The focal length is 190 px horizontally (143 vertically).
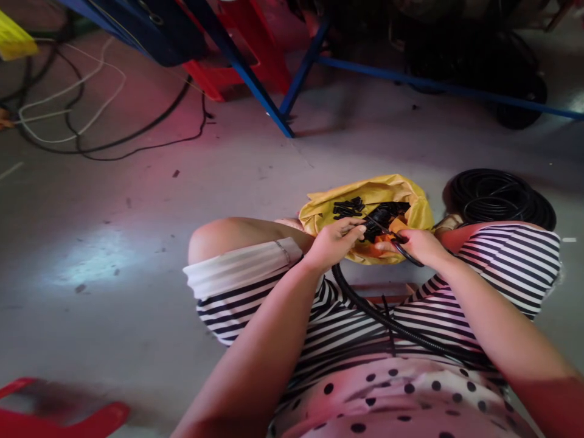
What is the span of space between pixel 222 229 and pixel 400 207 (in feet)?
1.984

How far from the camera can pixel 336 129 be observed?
0.896 m

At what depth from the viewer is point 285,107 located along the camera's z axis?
840mm

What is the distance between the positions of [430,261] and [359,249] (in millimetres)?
324

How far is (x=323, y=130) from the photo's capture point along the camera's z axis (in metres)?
0.913

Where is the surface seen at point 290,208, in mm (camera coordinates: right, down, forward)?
(-5, -62, 941)

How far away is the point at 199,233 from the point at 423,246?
0.358 meters

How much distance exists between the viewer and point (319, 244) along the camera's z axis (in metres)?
0.321

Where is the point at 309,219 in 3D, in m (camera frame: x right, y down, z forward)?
(0.054, 0.003, 0.709)

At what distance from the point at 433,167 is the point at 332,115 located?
1.851ft

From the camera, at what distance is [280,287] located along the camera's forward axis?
12.30 inches

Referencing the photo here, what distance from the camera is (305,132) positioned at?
937mm

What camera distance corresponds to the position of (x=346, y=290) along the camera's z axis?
1.060ft

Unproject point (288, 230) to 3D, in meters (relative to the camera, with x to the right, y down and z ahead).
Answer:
(-0.006, 0.033, 0.466)

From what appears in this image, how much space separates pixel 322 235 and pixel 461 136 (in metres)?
0.959

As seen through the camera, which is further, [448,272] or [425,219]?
[425,219]

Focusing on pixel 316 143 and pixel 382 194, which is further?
pixel 316 143

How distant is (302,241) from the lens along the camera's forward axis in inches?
18.20

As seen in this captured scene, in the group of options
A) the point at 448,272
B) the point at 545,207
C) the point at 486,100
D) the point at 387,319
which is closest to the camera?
the point at 448,272

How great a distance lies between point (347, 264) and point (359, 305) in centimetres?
53.8

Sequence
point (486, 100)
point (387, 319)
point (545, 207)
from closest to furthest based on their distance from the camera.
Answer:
point (387, 319), point (545, 207), point (486, 100)

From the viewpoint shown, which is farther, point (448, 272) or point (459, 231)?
point (459, 231)

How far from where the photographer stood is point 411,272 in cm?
69.3
